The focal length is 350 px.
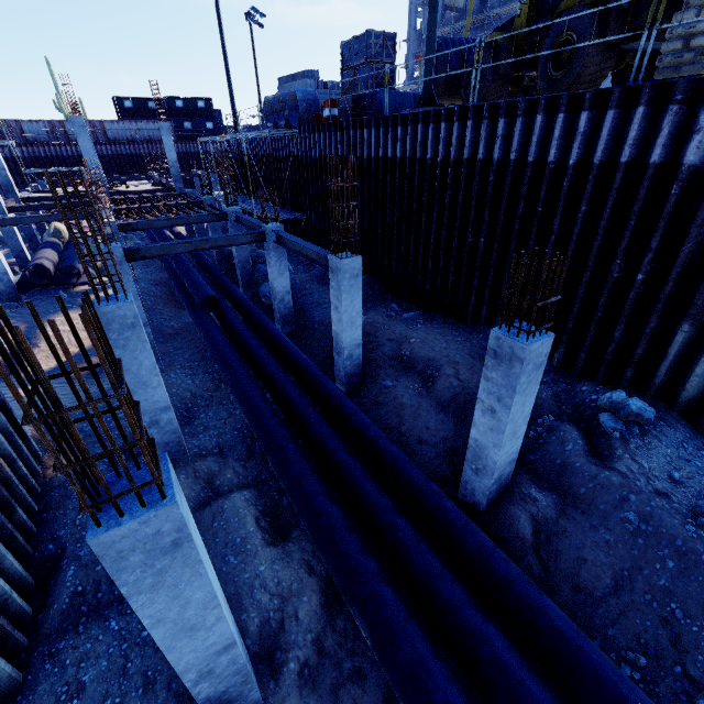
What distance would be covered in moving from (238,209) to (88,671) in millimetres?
15626

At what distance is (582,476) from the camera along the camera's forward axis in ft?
21.0

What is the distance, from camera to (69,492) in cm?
751

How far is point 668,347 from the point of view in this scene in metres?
7.10

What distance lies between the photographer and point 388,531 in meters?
5.50

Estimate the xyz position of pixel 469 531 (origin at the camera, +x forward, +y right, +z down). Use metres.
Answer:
(5.44, 1.81, 2.78)

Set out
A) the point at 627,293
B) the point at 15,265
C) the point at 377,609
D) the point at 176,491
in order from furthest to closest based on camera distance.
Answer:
1. the point at 15,265
2. the point at 627,293
3. the point at 377,609
4. the point at 176,491

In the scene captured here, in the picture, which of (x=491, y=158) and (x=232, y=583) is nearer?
(x=232, y=583)

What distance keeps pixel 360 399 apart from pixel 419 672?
20.9ft

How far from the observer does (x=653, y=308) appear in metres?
7.11

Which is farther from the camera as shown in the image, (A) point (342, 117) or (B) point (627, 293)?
(A) point (342, 117)

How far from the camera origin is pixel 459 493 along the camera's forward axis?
276 inches

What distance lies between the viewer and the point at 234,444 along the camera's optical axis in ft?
31.8

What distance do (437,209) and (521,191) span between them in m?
2.98

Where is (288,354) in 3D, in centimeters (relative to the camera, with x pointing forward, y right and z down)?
(1025, -184, 8)

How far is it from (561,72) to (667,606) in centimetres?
1169

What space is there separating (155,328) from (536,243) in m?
15.4

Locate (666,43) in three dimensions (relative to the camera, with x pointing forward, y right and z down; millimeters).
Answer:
(6676, 5956, -5852)

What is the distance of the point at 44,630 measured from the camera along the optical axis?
558 cm

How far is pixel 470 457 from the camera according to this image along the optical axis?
640 cm

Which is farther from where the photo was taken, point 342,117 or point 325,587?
point 342,117

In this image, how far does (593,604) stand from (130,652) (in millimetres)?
7163

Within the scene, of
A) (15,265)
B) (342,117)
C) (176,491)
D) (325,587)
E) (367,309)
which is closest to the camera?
(176,491)
